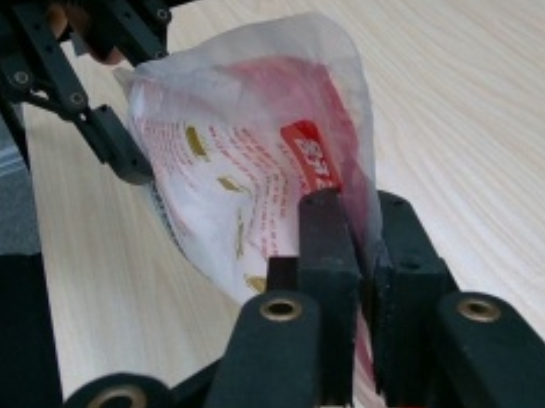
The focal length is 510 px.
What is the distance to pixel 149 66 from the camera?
189 millimetres

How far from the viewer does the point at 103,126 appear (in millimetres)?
226

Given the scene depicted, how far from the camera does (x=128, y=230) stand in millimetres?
347

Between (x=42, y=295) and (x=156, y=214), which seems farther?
(x=42, y=295)

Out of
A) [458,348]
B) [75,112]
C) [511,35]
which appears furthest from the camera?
[511,35]

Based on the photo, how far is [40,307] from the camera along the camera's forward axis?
1.381 feet

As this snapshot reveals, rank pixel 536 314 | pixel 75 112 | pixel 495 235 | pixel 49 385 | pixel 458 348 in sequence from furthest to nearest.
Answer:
pixel 49 385
pixel 495 235
pixel 536 314
pixel 75 112
pixel 458 348

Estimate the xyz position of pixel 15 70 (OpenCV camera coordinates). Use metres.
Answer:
(-0.107, -0.056, 0.216)

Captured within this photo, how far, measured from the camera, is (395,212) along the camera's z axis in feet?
0.313

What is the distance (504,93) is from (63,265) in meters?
0.344

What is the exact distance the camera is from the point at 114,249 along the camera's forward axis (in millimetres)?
339

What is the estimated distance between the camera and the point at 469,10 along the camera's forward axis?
459 mm

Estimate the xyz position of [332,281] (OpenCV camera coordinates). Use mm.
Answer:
(9, 12, 77)

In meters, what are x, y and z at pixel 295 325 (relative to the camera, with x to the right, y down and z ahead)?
(0.003, 0.016, 0.067)

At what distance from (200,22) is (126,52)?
0.268m

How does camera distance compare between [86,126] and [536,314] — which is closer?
[86,126]

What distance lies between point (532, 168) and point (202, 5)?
362 millimetres

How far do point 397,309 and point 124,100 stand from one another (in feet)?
1.318

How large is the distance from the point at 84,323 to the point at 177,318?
57 mm

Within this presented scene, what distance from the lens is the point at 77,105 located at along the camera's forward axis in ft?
0.733

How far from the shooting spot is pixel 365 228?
0.092 meters

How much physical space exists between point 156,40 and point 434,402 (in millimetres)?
228

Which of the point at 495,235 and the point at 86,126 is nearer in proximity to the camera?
the point at 86,126
